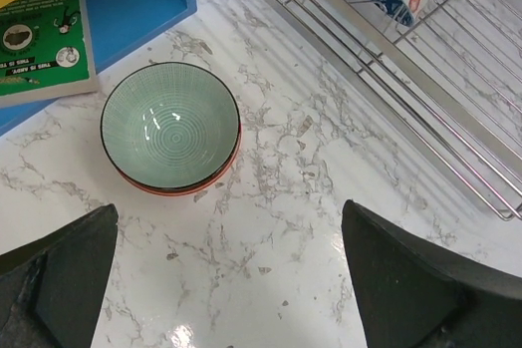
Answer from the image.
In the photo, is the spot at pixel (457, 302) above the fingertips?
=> No.
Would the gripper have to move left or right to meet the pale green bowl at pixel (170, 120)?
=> Left.
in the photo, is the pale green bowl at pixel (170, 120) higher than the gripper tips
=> Yes.
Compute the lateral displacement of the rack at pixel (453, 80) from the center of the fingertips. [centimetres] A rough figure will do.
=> 24 centimetres right.
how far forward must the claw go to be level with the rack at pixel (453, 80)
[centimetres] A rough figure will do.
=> 26 centimetres.
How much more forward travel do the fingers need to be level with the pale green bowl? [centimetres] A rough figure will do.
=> 18 centimetres.
